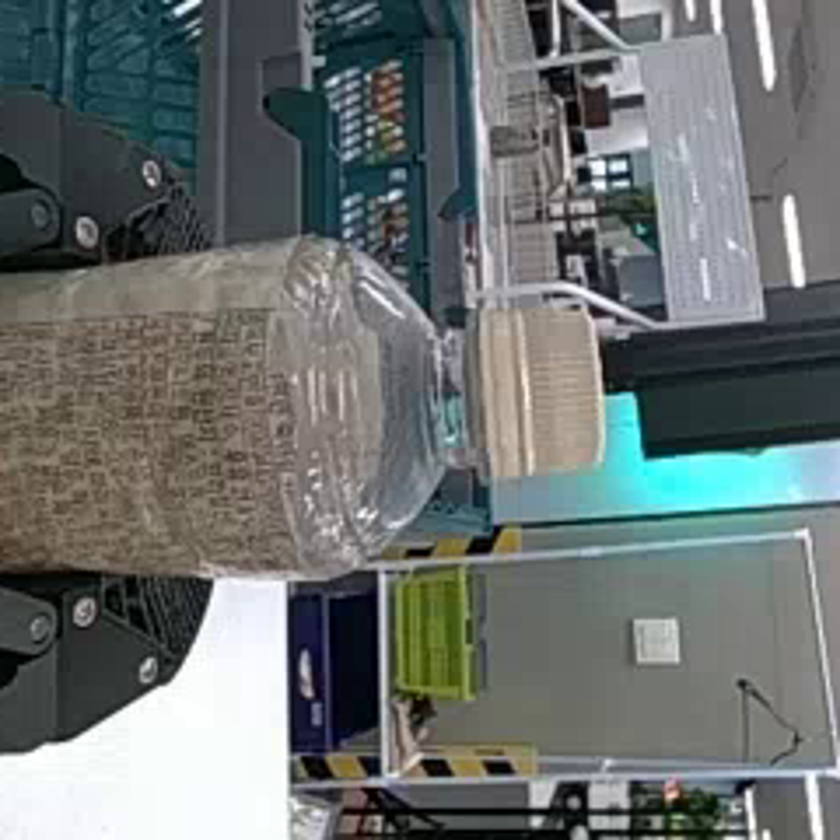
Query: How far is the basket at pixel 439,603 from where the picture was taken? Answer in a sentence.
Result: It's 1.99 m away.
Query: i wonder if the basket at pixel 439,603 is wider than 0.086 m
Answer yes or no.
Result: yes
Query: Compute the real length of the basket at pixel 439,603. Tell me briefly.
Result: 0.32 m, roughly.
